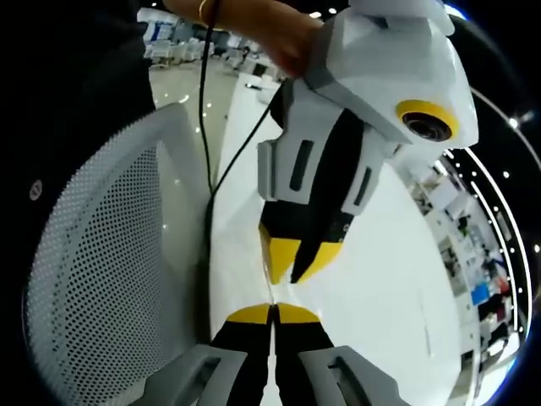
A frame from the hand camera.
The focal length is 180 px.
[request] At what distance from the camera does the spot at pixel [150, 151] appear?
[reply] 16.2 cm.
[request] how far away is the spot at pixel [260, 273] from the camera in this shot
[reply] 24.1 cm.
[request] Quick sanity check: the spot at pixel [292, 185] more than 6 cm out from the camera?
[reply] Yes.
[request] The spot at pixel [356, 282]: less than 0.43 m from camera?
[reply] Yes.
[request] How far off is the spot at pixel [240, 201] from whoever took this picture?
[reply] 30.2 cm.
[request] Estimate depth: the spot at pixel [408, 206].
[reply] 73.2 cm.
